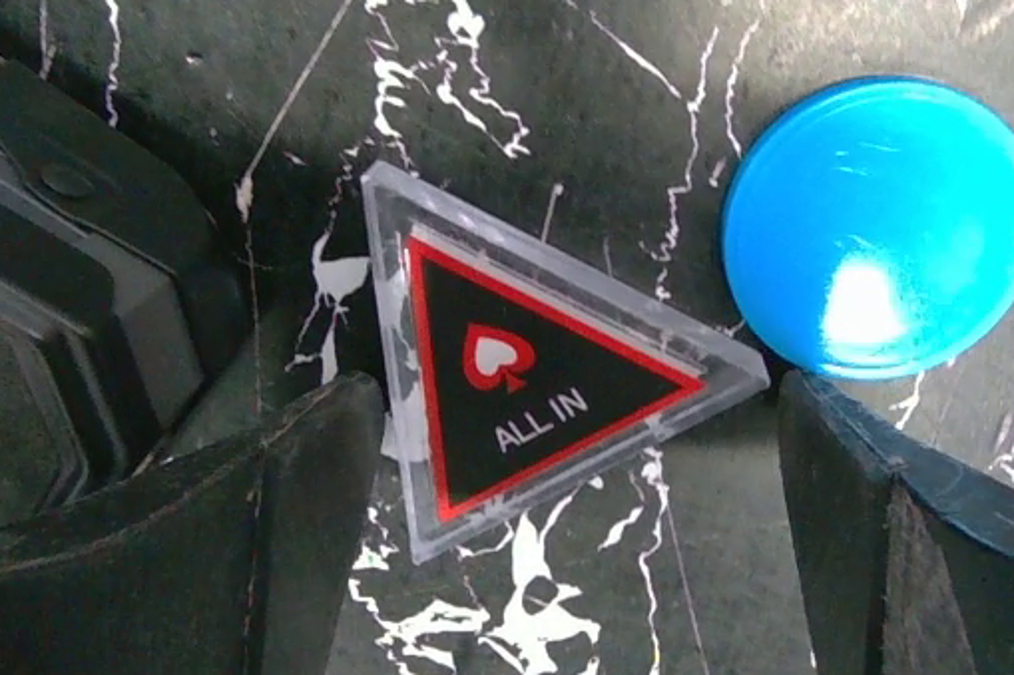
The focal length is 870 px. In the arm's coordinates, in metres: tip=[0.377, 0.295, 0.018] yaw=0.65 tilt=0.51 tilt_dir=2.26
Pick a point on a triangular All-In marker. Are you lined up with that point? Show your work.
Triangular All-In marker: at (556, 369)
Spot straight below the gripper: (573, 389)
Error right in the image ~ -0.002 m
Error up in the image ~ 0.006 m
Image right, in the arm's axes = (cos(yaw), sin(yaw)) = (cos(0.65), sin(0.65)) = (0.796, 0.605)
Image up, in the arm's axes = (-sin(yaw), cos(yaw)) = (-0.605, 0.796)
Move = error right * image right + error up * image up = -0.002 * (0.796, 0.605) + 0.006 * (-0.605, 0.796) = (-0.005, 0.004) m
Target = tip + move = (0.377, 0.295) + (-0.005, 0.004) = (0.372, 0.299) m
Length of the move = sqrt((-0.005)**2 + 0.004**2) = 0.006 m
Lined up (within 0.02 m)? 0.006 < 0.02, so yes
